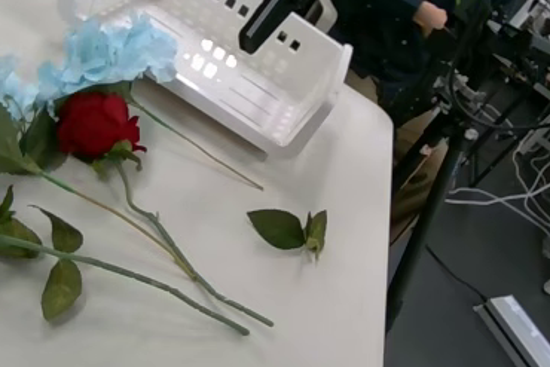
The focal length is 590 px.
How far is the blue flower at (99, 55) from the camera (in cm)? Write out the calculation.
True size ≈ 14.7 cm
Edge pixels: (41, 66), (175, 42)
Apparent size = √((175 - 41)² + (66 - 42)²) = 136 px
Distance = focal length · true size / apparent size = 590 · 14.7 / 136 = 63.8 cm
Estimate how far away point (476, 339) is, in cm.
221.1
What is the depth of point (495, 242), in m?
2.899
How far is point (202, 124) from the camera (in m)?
0.781
